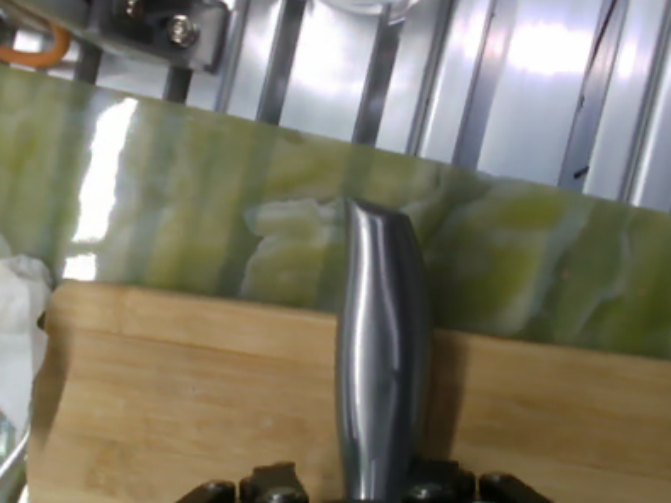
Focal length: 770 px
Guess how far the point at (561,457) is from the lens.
Looks like 10.2 inches.

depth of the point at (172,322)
The point at (172,322) sits about 11.5 inches away.

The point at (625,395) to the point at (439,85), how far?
5.2 inches

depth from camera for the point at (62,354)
About 11.8 inches from the camera.

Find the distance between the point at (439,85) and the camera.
I'd say 11.5 inches.

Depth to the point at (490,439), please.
The point at (490,439) sits about 10.4 inches away.

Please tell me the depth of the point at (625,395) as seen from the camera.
I'd say 10.1 inches.

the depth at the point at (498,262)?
About 11.1 inches.

